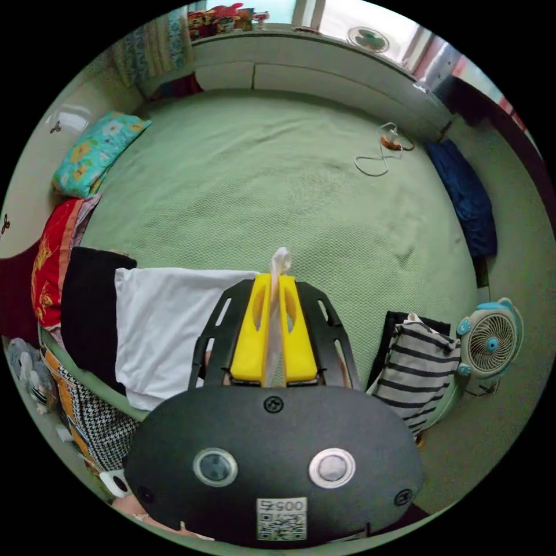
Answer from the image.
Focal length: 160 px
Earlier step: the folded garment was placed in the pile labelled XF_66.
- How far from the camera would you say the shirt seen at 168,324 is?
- 31.6cm.
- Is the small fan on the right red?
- No, the small fan on the right is white and blue.
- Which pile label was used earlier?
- XF_66
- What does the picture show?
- A black gripper with yellow jaws pinches white fabric over a bed with a green cover, with clothes, a pillow and a small fan around it.
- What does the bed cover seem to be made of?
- Woven fabric
